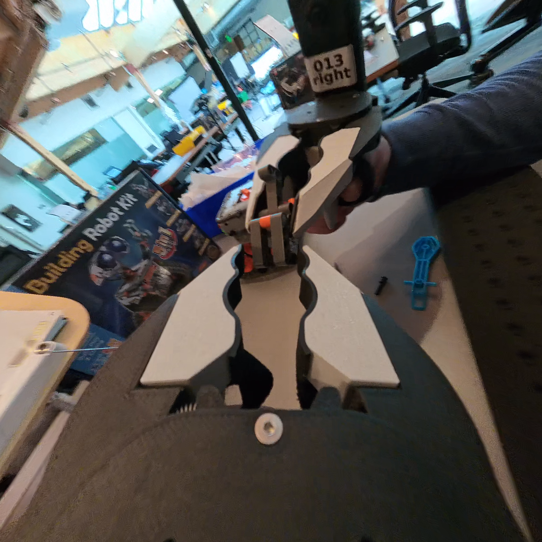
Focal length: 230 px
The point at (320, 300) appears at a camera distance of 9 centimetres.
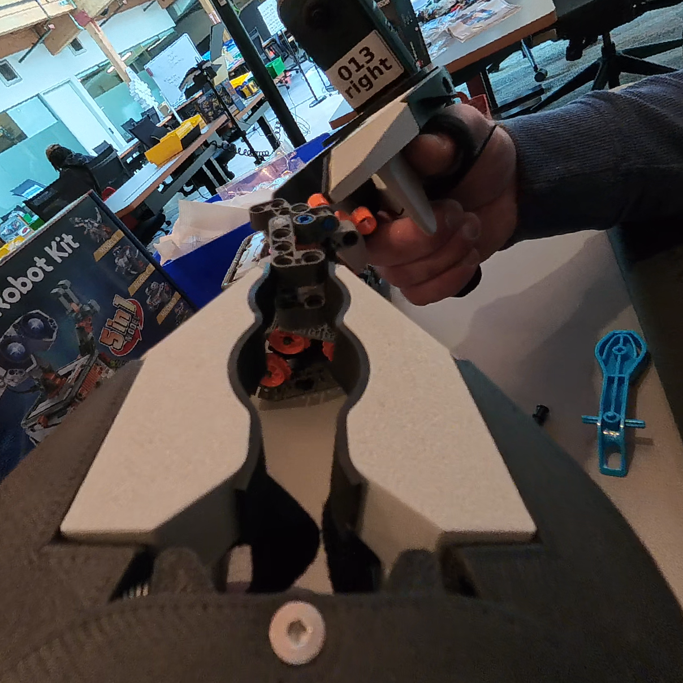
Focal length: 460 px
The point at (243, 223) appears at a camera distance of 54 centimetres.
